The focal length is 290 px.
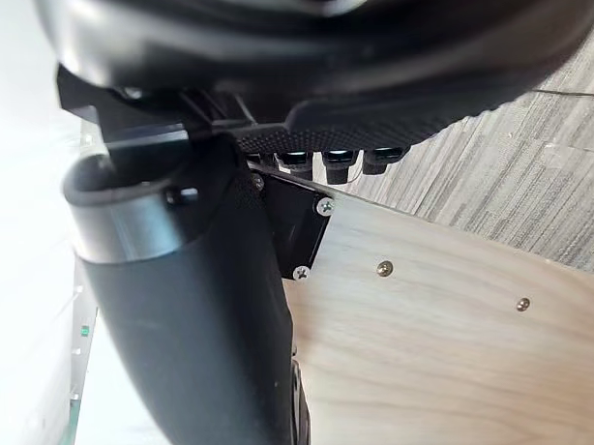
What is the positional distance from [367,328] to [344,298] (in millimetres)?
21

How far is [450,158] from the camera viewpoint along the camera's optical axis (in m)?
1.166

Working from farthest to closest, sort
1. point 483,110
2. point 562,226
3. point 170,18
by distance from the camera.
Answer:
1. point 562,226
2. point 483,110
3. point 170,18

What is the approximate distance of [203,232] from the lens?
0.045 metres

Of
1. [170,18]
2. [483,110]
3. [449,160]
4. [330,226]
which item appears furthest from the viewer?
[449,160]

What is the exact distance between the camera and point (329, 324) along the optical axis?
133 millimetres

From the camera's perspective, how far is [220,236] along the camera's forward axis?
1.89 inches

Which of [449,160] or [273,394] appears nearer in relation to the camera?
[273,394]

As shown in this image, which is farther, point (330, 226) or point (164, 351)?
point (330, 226)

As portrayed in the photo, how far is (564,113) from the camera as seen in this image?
31.20 inches

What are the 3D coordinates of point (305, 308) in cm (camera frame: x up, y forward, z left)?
(-3.8, 12.9, -0.4)

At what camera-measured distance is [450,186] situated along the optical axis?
3.685ft

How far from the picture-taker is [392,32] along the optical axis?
0.128ft

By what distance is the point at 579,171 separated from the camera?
72.1 cm

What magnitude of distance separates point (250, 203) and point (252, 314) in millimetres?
22

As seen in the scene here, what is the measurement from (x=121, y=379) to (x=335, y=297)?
9.0 cm

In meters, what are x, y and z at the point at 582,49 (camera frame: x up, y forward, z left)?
(0.487, 0.788, -0.804)

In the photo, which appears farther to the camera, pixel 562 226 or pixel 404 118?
pixel 562 226

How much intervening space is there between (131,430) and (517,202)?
1038 millimetres

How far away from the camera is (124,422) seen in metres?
0.112

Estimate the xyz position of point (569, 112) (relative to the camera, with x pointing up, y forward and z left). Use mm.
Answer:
(303, 782, -750)

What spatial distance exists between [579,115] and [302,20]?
42.23 inches

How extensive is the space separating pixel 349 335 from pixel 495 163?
3.498ft
